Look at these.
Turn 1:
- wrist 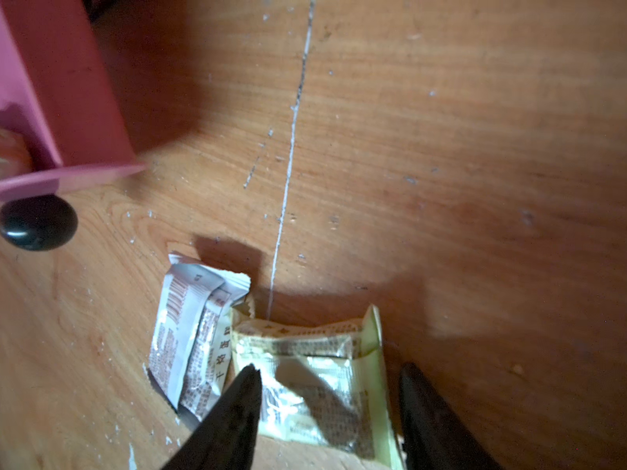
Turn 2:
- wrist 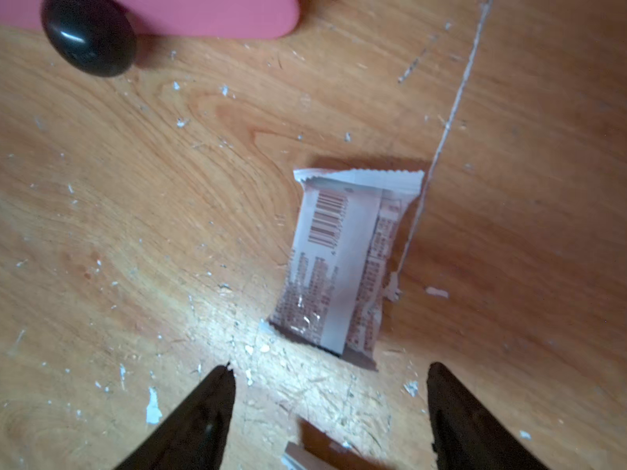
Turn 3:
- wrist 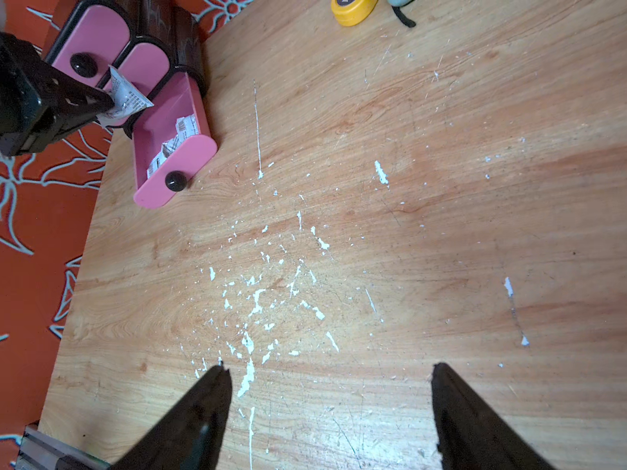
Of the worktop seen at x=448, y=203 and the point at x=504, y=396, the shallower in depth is the point at x=504, y=396.
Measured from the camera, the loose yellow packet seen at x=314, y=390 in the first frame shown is 9.4 cm away.
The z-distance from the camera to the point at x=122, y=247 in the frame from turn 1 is 19.8 cm.
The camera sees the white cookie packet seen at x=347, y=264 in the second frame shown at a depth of 11.6 cm.
